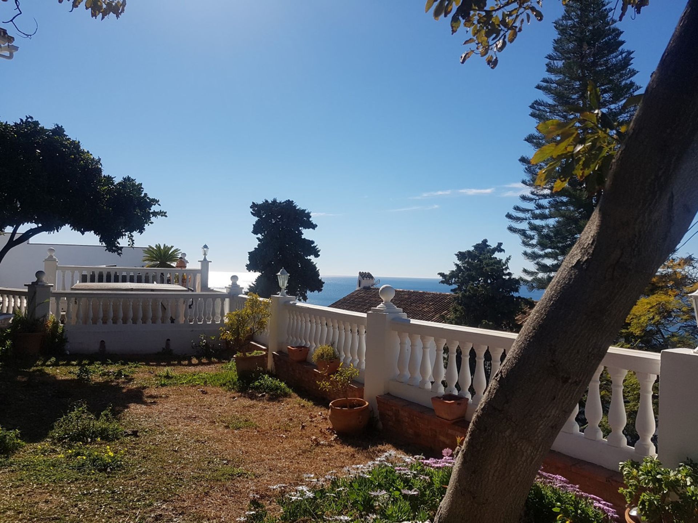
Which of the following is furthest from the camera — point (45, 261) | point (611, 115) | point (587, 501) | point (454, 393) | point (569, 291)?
point (611, 115)

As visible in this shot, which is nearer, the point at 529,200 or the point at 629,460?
the point at 629,460

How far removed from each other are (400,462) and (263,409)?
2.47 meters

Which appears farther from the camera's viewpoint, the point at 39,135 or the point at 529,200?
the point at 529,200

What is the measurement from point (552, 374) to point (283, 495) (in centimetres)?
238

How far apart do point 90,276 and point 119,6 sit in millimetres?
11281

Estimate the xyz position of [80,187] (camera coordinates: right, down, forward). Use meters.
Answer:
(-4.45, -1.22, 8.01)

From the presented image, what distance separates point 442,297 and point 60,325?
53.9 ft

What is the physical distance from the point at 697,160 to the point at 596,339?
0.61m

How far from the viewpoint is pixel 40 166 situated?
7.52 metres

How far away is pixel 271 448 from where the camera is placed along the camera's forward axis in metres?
4.38

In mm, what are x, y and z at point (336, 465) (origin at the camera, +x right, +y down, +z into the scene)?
(-101, 1694, 4000)

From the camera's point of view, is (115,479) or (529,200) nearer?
(115,479)

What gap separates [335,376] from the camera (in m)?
5.28

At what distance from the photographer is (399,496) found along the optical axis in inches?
103

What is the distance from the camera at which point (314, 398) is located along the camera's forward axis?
6.17 meters

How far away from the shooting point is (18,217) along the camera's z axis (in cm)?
781

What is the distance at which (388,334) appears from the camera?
16.3 ft

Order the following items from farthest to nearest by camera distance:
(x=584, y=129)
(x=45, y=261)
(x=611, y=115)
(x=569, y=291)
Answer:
(x=611, y=115) > (x=45, y=261) > (x=584, y=129) > (x=569, y=291)

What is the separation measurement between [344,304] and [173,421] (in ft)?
70.9

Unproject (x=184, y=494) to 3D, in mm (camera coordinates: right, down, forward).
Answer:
(-1098, 1558, 3225)

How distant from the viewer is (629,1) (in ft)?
10.1

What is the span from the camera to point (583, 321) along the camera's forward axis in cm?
148
